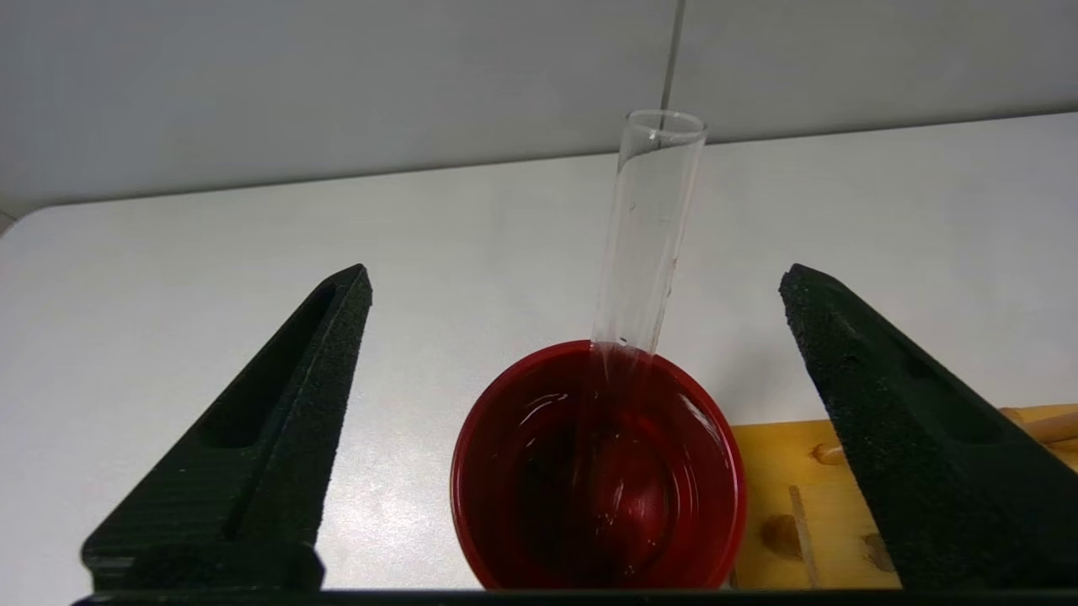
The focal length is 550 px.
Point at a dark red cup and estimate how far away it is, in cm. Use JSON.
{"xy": [668, 548], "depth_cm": 18.6}
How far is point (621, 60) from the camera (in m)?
0.254
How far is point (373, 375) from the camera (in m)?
0.275
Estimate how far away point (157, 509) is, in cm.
6.4
